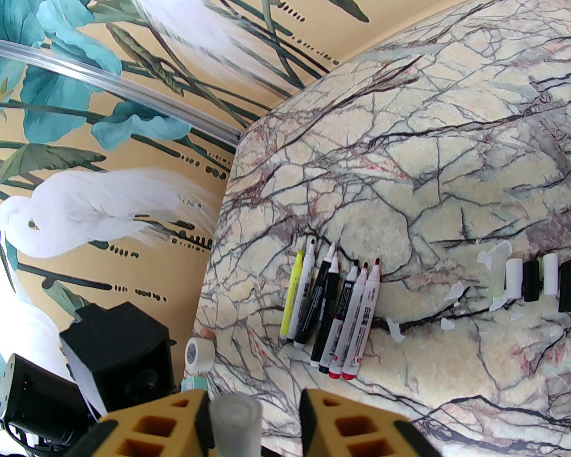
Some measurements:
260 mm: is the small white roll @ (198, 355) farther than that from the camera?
yep
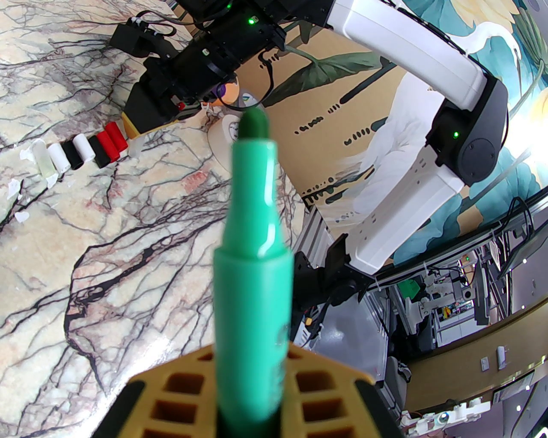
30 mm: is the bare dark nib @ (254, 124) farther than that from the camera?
yep
